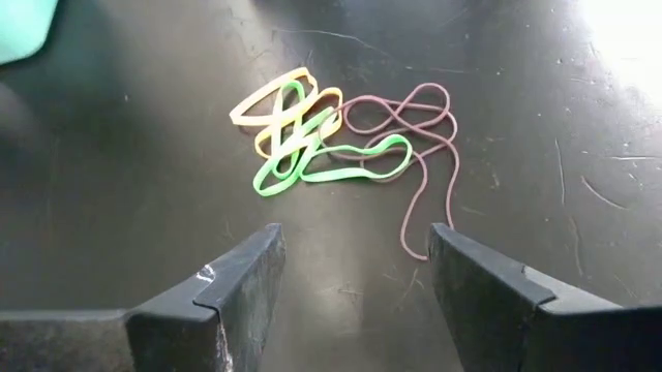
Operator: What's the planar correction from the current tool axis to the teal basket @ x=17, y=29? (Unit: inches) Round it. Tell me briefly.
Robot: Shift 13 in left and 3 in up.
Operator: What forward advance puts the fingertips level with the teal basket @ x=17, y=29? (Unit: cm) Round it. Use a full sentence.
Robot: In the gripper's forward direction, the gap from the tips to the teal basket @ x=17, y=29 measures 27 cm.
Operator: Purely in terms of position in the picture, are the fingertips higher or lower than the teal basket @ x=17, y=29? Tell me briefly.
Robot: In the picture, the fingertips appear lower than the teal basket @ x=17, y=29.
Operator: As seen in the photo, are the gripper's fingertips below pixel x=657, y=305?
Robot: No.
